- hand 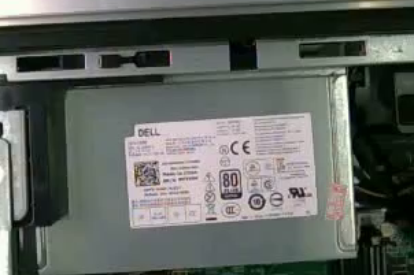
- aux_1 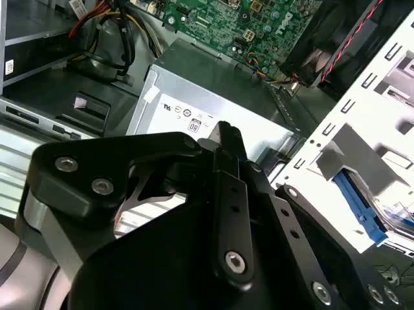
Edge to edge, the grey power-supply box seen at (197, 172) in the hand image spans 7.6 centimetres.
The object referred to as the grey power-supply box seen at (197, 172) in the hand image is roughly 11.6 centimetres long.
